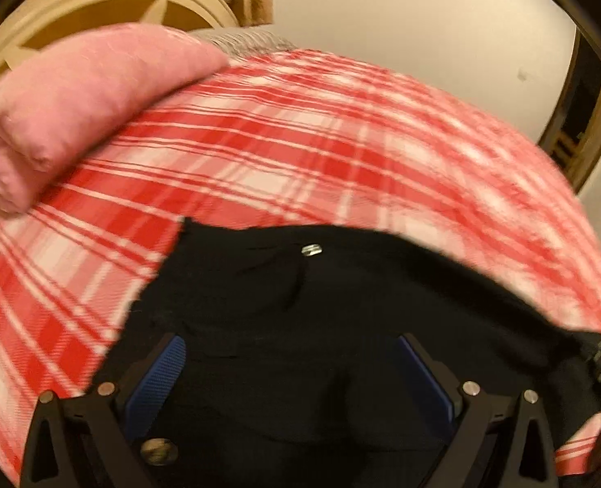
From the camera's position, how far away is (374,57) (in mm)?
1162

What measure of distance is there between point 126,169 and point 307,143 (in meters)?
0.193

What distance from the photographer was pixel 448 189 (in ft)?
0.818

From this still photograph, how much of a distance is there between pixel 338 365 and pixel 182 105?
38.2 centimetres

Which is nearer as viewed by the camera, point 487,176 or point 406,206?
point 406,206

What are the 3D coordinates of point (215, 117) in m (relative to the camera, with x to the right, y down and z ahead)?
(-0.106, -0.165, 0.279)

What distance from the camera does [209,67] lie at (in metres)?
0.385

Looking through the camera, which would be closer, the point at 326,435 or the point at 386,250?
the point at 326,435

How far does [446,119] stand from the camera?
0.451 m

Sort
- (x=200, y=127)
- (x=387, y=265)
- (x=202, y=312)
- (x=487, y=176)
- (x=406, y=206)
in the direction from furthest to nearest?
1. (x=487, y=176)
2. (x=200, y=127)
3. (x=406, y=206)
4. (x=387, y=265)
5. (x=202, y=312)

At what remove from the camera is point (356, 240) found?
0.164m

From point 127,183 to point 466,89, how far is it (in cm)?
191.2

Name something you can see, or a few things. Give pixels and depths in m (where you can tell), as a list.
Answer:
- metal button [311, 249]: 0.151 m
- folded pink blanket [70, 108]

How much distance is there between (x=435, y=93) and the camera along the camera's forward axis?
65.9 centimetres

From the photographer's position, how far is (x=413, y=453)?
0.288ft

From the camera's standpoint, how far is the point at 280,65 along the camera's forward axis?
0.512 metres

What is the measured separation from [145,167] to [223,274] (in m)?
0.161

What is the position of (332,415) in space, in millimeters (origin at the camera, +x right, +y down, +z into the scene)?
(17, 81, 99)
